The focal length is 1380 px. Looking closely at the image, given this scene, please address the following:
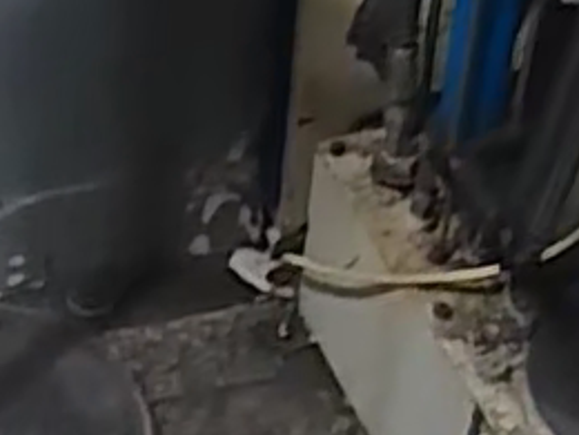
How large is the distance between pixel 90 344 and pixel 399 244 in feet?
1.277

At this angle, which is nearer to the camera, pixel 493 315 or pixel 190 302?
pixel 493 315

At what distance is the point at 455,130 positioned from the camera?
1.105 m

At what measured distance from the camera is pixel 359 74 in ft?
4.347

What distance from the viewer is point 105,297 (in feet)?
5.161

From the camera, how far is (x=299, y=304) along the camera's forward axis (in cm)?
149.2

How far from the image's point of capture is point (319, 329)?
148.6 centimetres

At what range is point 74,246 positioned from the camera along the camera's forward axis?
153.9cm

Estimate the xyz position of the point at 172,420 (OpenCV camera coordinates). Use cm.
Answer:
(-12.1, 20.9, 141.5)

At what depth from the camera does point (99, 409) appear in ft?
4.592

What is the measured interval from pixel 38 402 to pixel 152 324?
0.517ft

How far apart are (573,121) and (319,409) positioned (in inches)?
22.04

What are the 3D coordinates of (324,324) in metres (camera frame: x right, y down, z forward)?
(0.036, 0.114, 1.476)

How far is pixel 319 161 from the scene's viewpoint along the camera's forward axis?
1.388 m

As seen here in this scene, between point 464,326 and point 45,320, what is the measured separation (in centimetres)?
48.2

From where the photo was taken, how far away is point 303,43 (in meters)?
1.363

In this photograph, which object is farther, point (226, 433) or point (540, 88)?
point (226, 433)

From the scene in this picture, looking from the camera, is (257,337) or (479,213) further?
(257,337)

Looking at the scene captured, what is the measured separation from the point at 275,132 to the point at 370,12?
369mm

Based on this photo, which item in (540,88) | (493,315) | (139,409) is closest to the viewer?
(540,88)

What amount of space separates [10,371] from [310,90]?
1.429ft

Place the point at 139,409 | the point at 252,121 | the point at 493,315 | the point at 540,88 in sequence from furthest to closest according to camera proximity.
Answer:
the point at 252,121 > the point at 139,409 > the point at 493,315 > the point at 540,88

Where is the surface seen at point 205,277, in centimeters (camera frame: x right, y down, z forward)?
(-9.6, 6.9, 157.8)
